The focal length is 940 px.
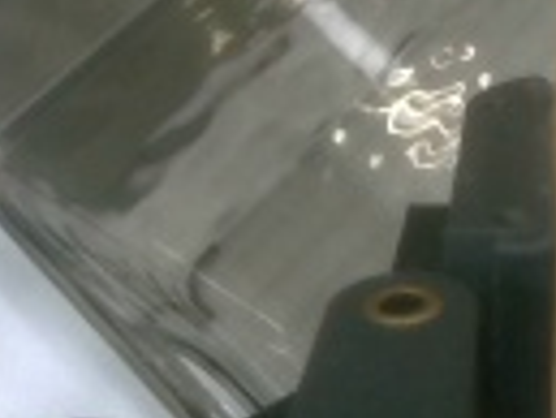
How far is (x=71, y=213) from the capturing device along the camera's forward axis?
18.6 centimetres

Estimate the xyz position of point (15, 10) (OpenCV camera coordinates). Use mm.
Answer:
(-47, -37, 187)

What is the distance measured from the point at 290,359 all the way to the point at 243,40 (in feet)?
0.240

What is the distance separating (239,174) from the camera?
0.223m

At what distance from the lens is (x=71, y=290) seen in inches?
6.13

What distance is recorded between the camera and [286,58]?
0.685ft

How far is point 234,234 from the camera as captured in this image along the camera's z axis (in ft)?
0.772

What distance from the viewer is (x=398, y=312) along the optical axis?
0.228 ft

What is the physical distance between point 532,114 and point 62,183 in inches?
4.35

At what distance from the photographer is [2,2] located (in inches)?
7.24

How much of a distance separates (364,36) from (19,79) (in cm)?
7.6

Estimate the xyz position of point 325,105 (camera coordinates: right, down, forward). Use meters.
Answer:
(0.012, -0.025, 0.230)

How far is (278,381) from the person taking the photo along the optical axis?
0.724 feet

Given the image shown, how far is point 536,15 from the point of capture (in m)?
0.228

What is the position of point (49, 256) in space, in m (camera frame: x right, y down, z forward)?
(-0.034, 0.007, 0.161)

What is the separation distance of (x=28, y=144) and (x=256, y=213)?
76mm

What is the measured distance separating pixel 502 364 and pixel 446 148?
157 millimetres
